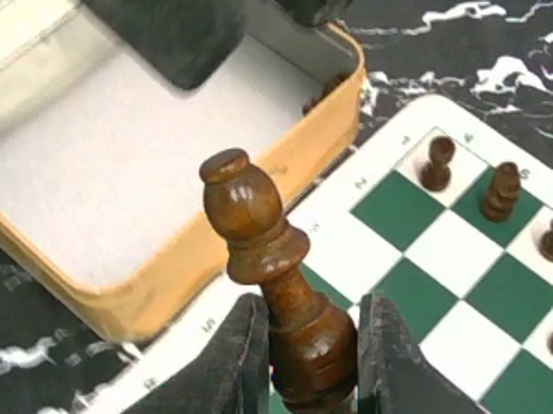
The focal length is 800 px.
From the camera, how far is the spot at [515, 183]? 37.9 centimeters
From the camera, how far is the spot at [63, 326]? 39.2 centimeters
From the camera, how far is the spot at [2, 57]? 45.8 centimeters
